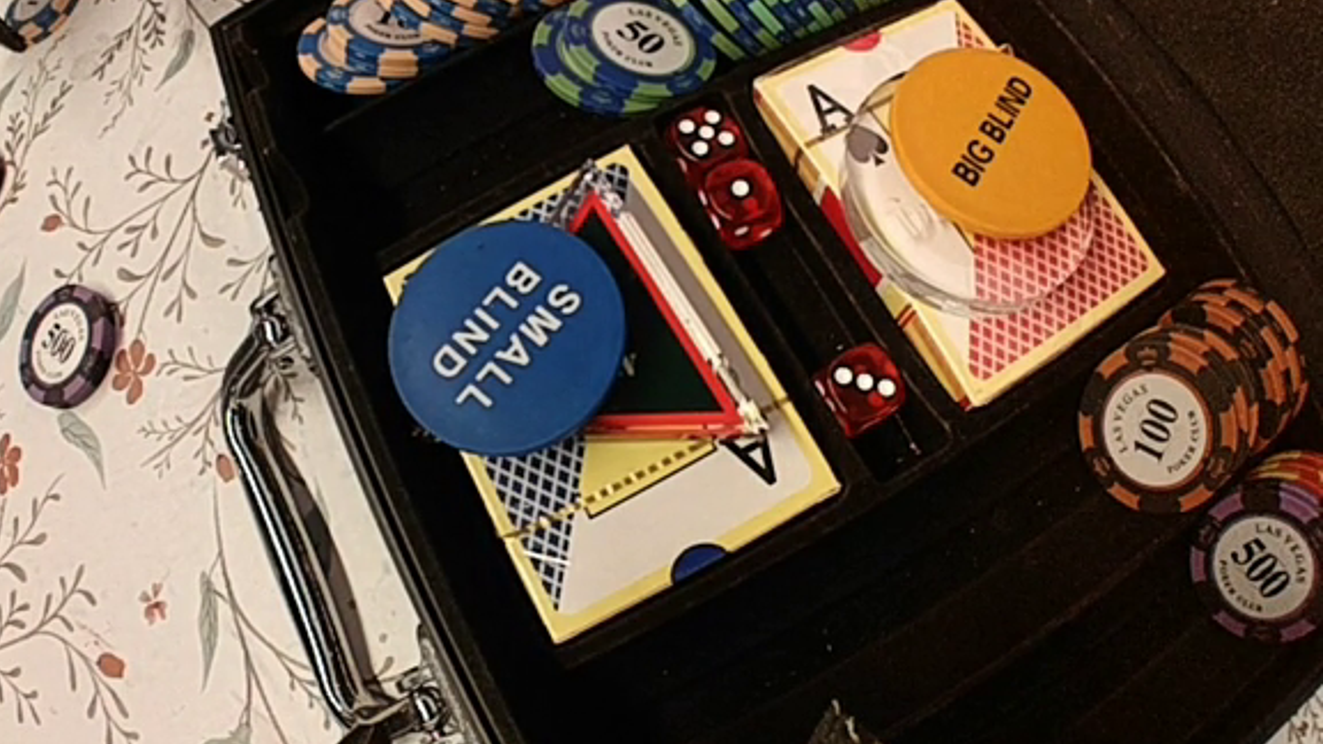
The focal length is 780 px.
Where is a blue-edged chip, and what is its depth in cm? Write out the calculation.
Location: (508, 329)
Edge pixels: (454, 446), (561, 231)
Size in the image = √((561 - 454)² + (446 - 231)²) = 240 px
True size ≈ 4.8 cm
Distance = focal length × true size / size in the image = 780 × 4.8 / 240 = 15.6 cm
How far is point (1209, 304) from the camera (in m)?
0.14
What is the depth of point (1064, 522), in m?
0.15
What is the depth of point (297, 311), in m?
0.17
